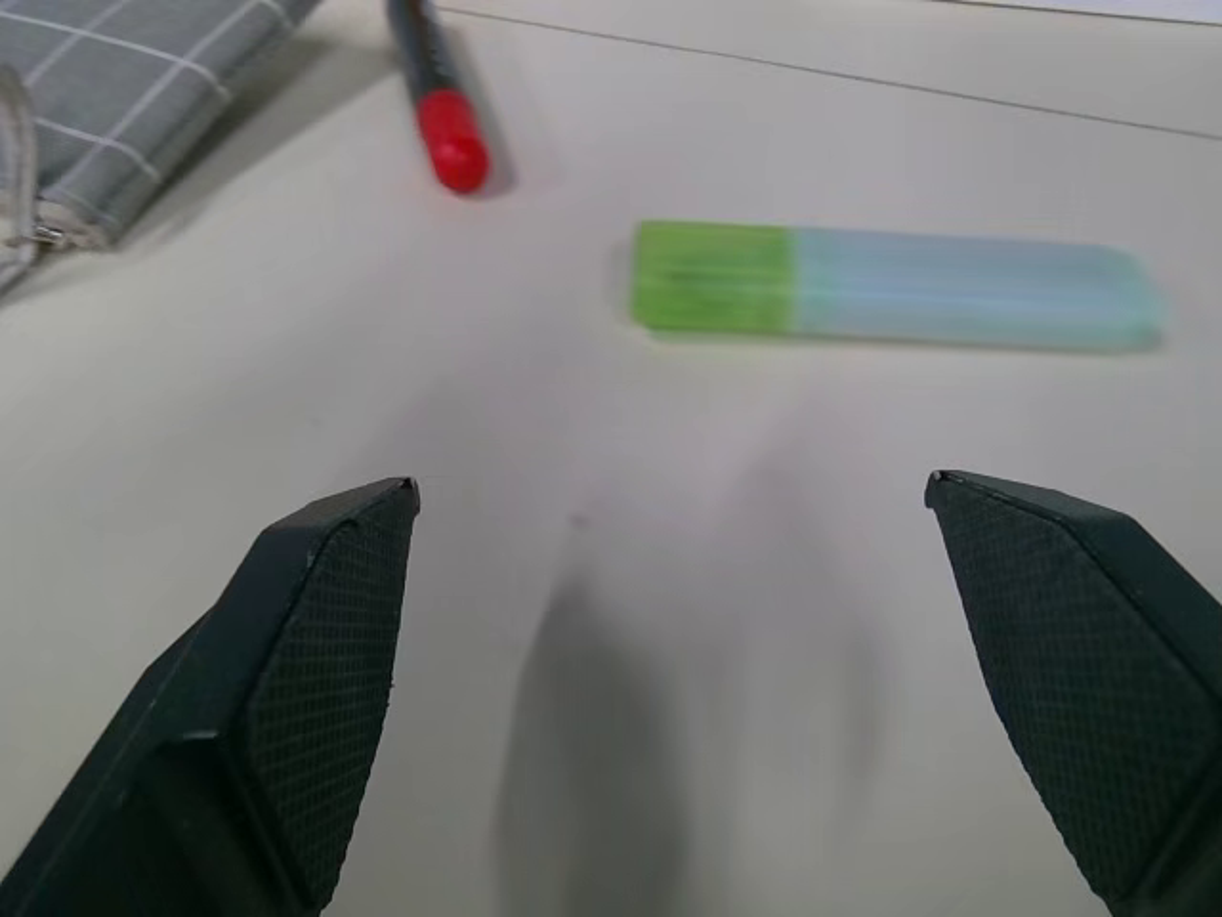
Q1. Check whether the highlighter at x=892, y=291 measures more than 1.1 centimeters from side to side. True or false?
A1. True.

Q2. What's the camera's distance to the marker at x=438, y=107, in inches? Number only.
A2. 8.2

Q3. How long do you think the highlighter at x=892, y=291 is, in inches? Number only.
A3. 4.7

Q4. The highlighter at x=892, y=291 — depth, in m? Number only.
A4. 0.162

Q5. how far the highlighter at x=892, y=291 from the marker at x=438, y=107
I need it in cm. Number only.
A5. 13.3

